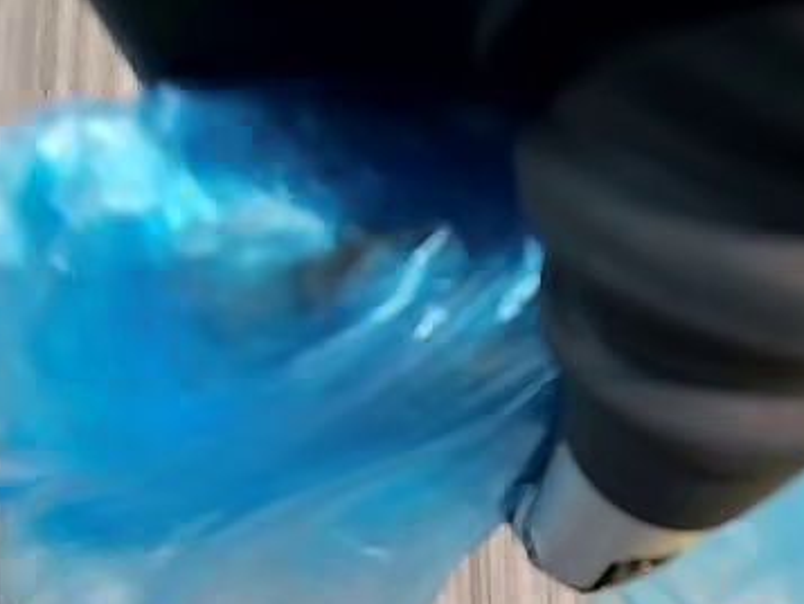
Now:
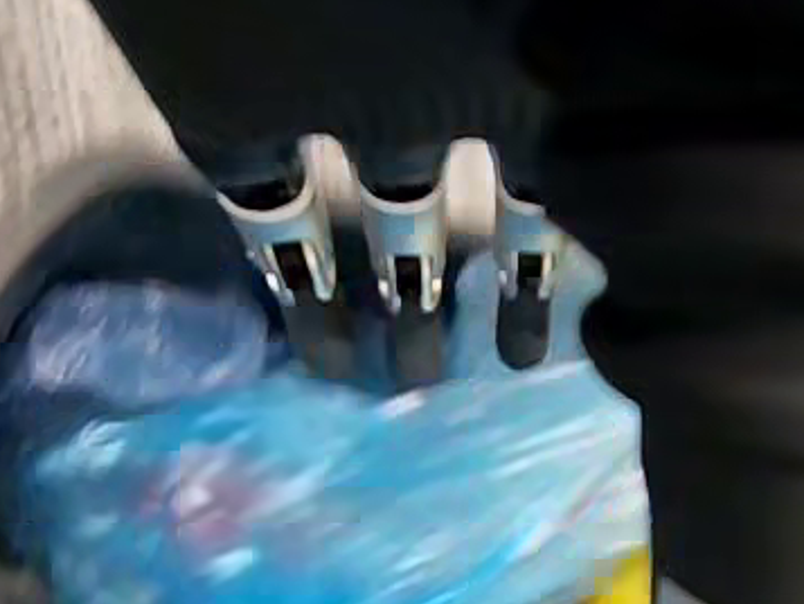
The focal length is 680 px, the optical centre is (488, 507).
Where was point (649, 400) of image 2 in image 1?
on the gripper
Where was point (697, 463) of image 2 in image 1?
on the gripper
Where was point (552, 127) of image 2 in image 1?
on the gripper
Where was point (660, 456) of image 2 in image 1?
on the gripper
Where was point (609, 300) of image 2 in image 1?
on the gripper
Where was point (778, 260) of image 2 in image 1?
on the gripper
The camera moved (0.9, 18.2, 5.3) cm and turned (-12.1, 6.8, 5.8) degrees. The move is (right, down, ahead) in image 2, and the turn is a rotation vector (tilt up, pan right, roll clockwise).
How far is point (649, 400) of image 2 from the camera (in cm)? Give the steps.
Same point in image 1: it moves with the camera, so can't triangulate
Estimated depth ≈ 6.4 cm
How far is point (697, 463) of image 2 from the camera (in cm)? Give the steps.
Same point in image 1: it moves with the camera, so can't triangulate
Estimated depth ≈ 6.5 cm
